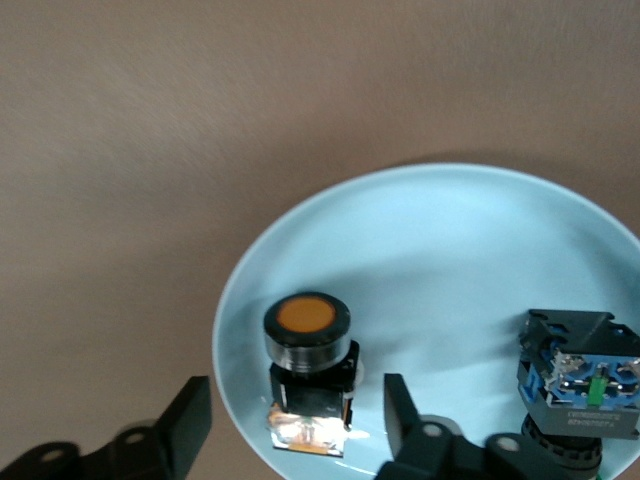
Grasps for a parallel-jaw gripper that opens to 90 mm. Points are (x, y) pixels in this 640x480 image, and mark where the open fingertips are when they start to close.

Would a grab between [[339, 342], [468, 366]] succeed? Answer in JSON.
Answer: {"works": false, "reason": "finger_hits_object"}

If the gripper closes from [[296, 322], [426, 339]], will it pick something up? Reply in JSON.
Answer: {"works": false, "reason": "finger_hits_object"}

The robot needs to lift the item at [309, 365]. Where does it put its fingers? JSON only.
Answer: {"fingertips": [[255, 354], [383, 367]]}

